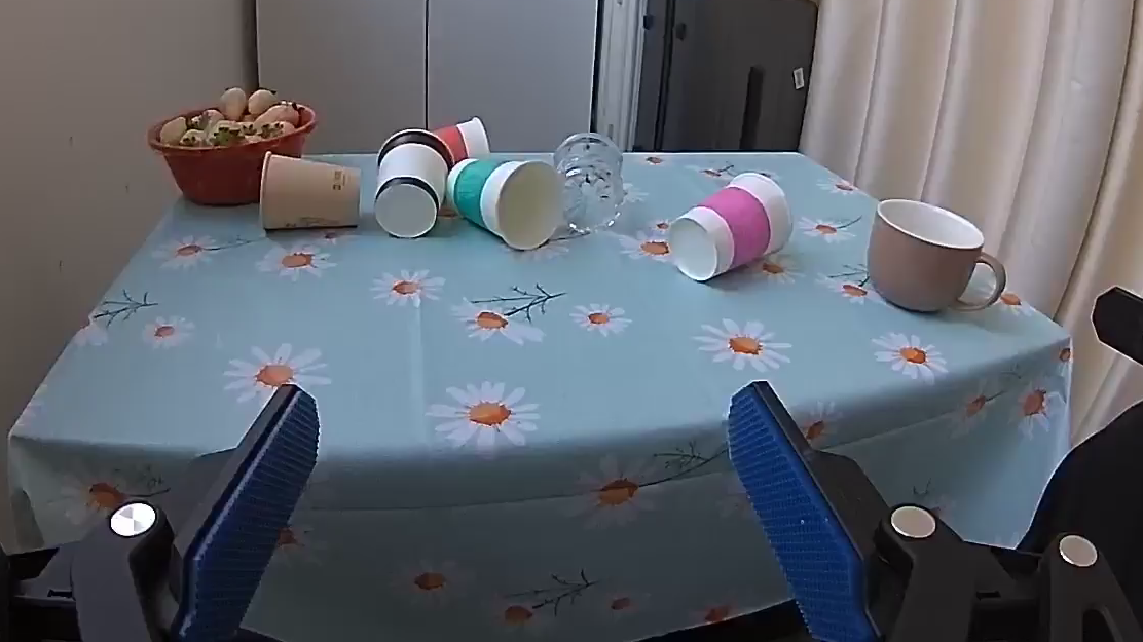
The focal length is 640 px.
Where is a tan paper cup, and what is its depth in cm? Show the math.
Position in the image: (307, 193)
Endpoints: (309, 228), (311, 159)
Apparent span = √((311 − 309)² + (228 − 159)²) = 69 px
Actual span ≈ 5.9 cm
Depth = focal length × actual span / apparent span = 640 × 5.9 / 69 = 54.7 cm
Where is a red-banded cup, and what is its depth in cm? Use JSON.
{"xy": [465, 139], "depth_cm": 61.5}
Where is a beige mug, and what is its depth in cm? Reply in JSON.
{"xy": [931, 253], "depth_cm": 41.1}
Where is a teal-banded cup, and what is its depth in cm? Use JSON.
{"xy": [507, 202], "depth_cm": 50.6}
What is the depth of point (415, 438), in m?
0.315
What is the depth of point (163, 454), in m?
0.282
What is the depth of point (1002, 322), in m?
0.426
